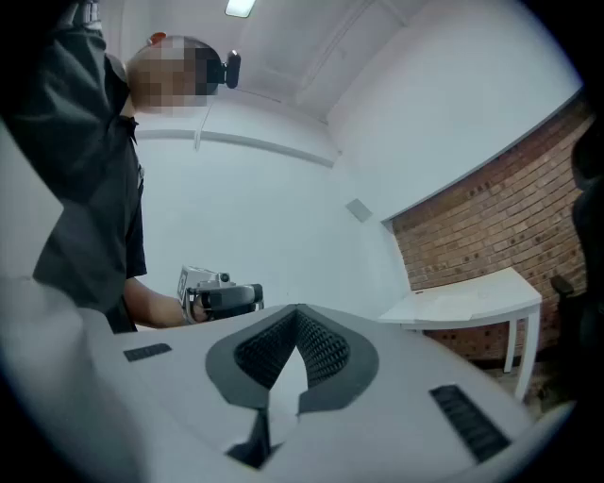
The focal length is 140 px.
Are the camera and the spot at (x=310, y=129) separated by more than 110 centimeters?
Yes
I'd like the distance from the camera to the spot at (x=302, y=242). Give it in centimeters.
91.6 centimeters
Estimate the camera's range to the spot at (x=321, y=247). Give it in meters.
0.973 meters
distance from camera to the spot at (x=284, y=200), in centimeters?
97.8 centimeters
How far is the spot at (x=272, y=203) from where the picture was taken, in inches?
36.4 inches
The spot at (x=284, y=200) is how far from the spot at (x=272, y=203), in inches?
3.9 inches
